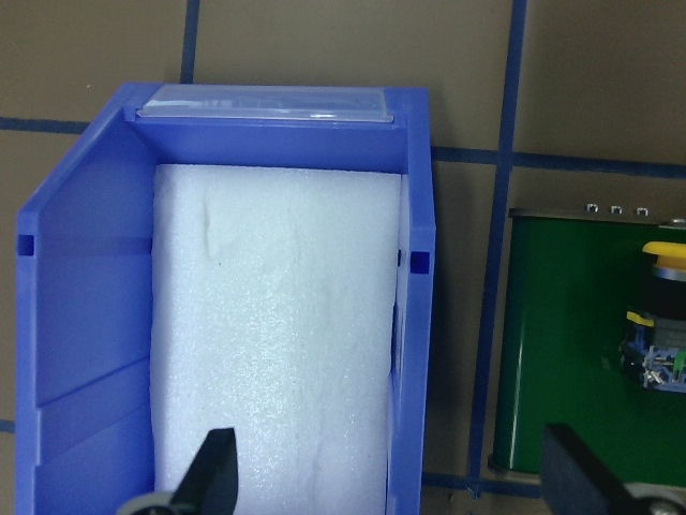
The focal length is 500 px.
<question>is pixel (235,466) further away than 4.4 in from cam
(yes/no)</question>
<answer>yes</answer>
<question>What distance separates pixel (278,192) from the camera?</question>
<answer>13 in</answer>
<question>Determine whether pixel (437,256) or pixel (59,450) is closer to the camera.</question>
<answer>pixel (59,450)</answer>
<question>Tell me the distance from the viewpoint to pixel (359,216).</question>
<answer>13 in</answer>
